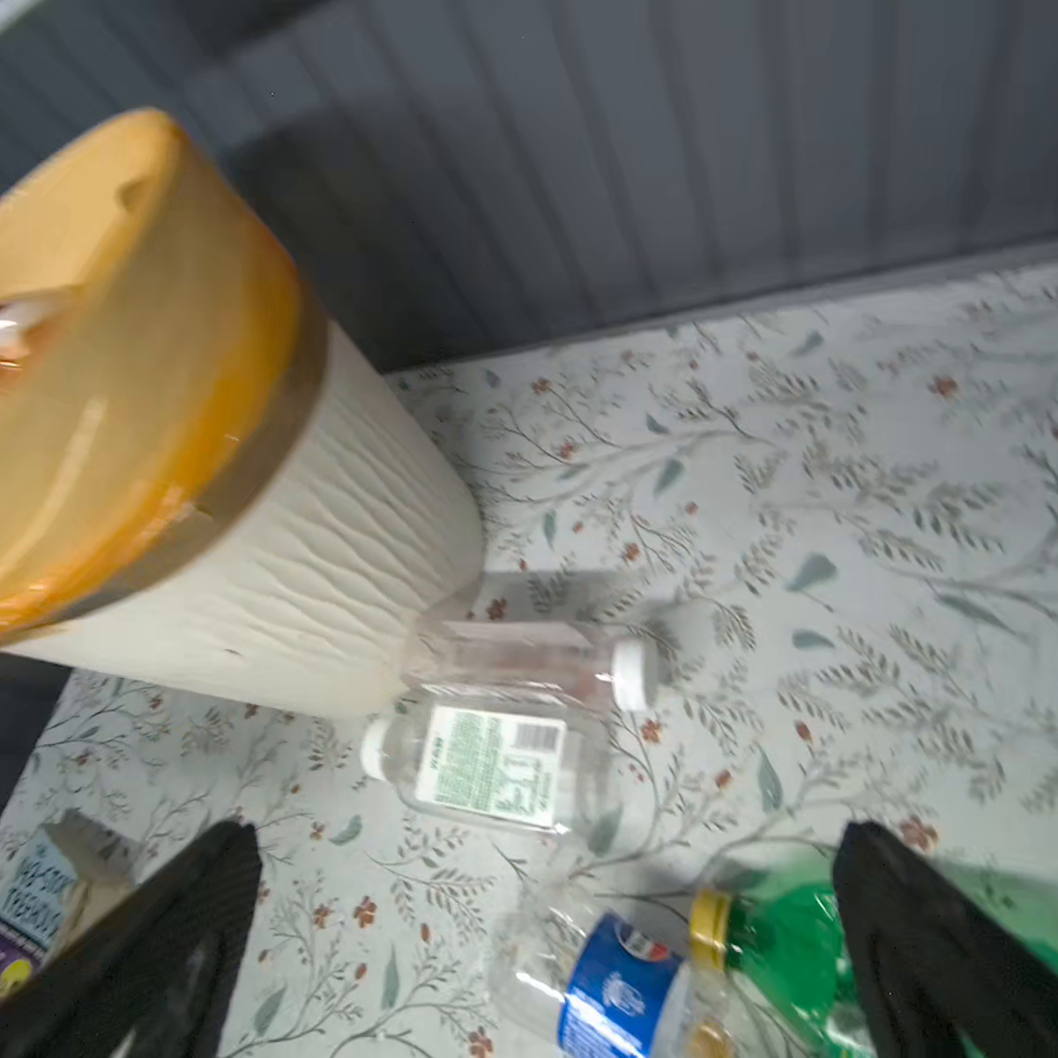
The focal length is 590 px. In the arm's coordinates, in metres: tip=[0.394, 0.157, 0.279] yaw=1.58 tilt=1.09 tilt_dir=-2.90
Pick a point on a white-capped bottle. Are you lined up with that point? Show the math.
White-capped bottle: at (593, 986)
Where the gripper would land, going straight down: (760, 909)
Offset right in the image ≈ -0.069 m
Offset up in the image ≈ -0.027 m
Image right, in the arm's axes = (cos(yaw), sin(yaw)) = (cos(1.58), sin(1.58)) = (-0.009, 1.000)
Image up, in the arm's axes = (-sin(yaw), cos(yaw)) = (-1.000, -0.009)
Move = offset right * image right + offset up * image up = -0.069 * (-0.009, 1.000) + (-0.027) * (-1.000, -0.009) = (0.028, -0.069) m
New position = tip + move = (0.394, 0.157) + (0.028, -0.069) = (0.422, 0.088) m
Distance to move = sqrt(0.028^2 + (-0.069)^2) = 0.074 m
Lined up (within 0.02 m)? 0.074 >= 0.02, so no
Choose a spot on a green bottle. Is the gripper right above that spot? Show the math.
Green bottle: at (764, 931)
Where the gripper would land, going straight down: (760, 909)
Offset right in the image ≈ 0.002 m
Offset up in the image ≈ -0.008 m
Image right, in the arm's axes = (cos(yaw), sin(yaw)) = (cos(1.58), sin(1.58)) = (-0.009, 1.000)
Image up, in the arm's axes = (-sin(yaw), cos(yaw)) = (-1.000, -0.009)
Move = offset right * image right + offset up * image up = 0.002 * (-0.009, 1.000) + (-0.008) * (-1.000, -0.009) = (0.008, 0.002) m
New position = tip + move = (0.394, 0.157) + (0.008, 0.002) = (0.402, 0.159) m
Distance to move = sqrt(0.008^2 + 0.002^2) = 0.008 m
Lined up (within 0.02 m)? 0.008 < 0.02, so yes
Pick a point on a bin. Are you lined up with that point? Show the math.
Bin: at (164, 497)
Where the gripper would land, going straight down: (760, 909)
Offset right in the image ≈ -0.183 m
Offset up in the image ≈ 0.127 m
Image right, in the arm's axes = (cos(yaw), sin(yaw)) = (cos(1.58), sin(1.58)) = (-0.009, 1.000)
Image up, in the arm's axes = (-sin(yaw), cos(yaw)) = (-1.000, -0.009)
Move = offset right * image right + offset up * image up = -0.183 * (-0.009, 1.000) + 0.127 * (-1.000, -0.009) = (-0.125, -0.184) m
New position = tip + move = (0.394, 0.157) + (-0.125, -0.184) = (0.269, -0.027) m
Distance to move = sqrt((-0.125)^2 + (-0.184)^2) = 0.222 m
Lined up (within 0.02 m)? 0.222 >= 0.02, so no
